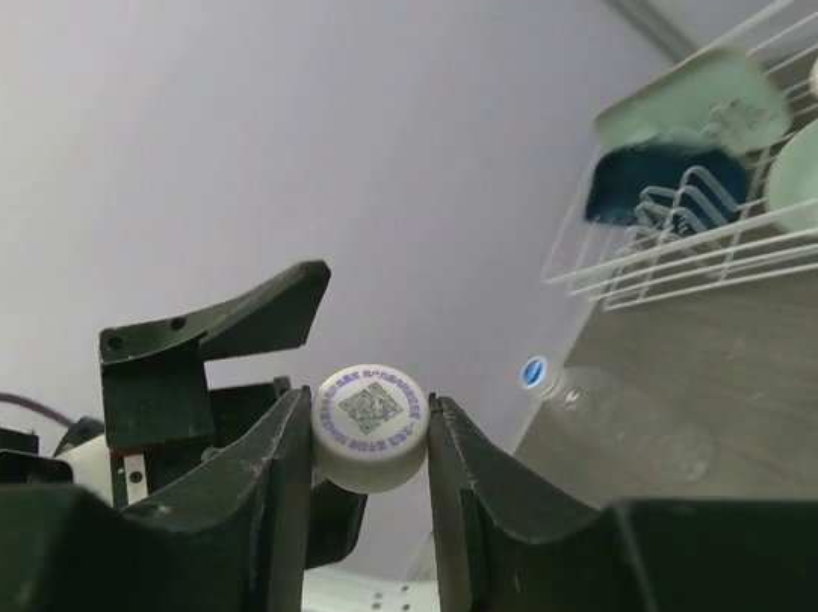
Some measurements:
What distance is the white bottle cap near (371, 413) from the camera at?
It's roughly 14.2 centimetres from the lens.
Guess the length of the white bottle cap near (371, 413).
3.2 centimetres end to end.
What width must the gripper clear to close on the white bottle cap near (371, 413)?
2.3 centimetres
